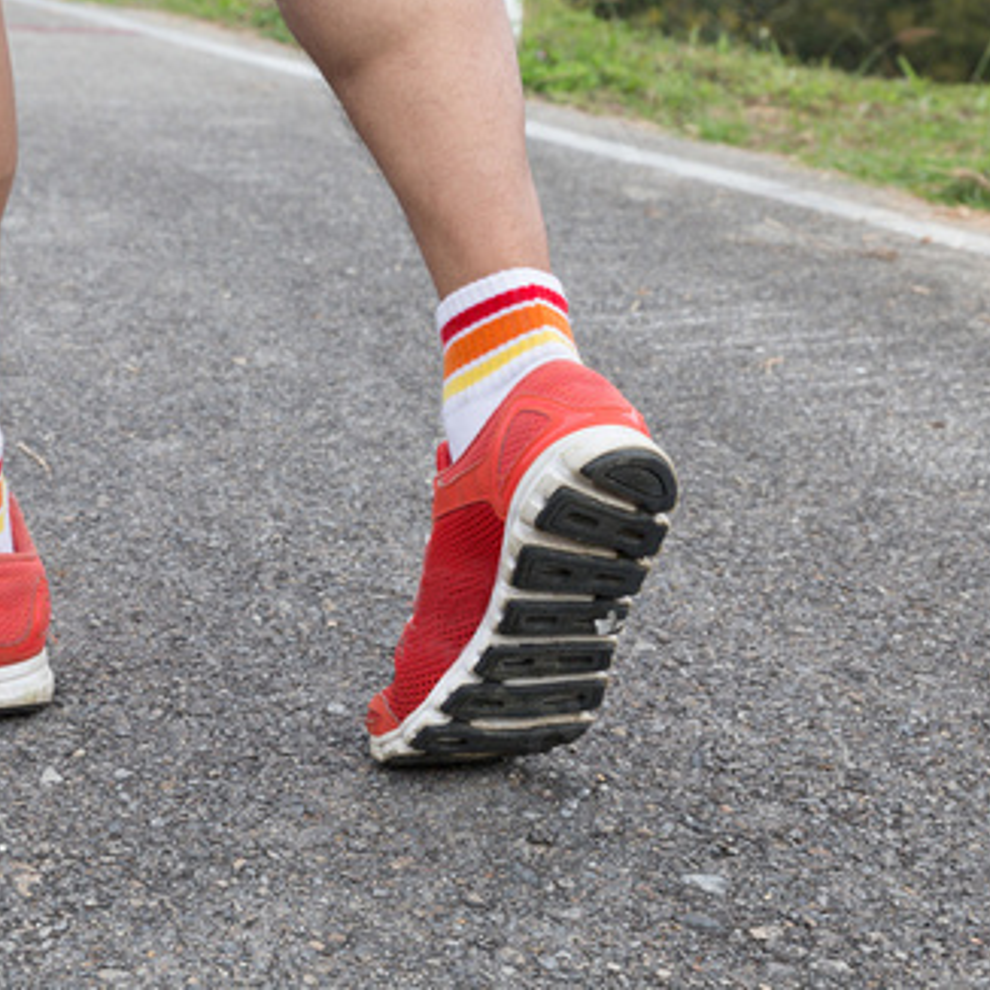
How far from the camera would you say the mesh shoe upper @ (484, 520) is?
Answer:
4.0 ft.
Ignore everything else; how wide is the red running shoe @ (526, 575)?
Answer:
0.3 ft.
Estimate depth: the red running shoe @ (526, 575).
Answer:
3.8 ft.
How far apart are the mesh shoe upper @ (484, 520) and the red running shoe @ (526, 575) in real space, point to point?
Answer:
0.2 ft.
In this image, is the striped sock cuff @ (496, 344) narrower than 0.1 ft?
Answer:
No.
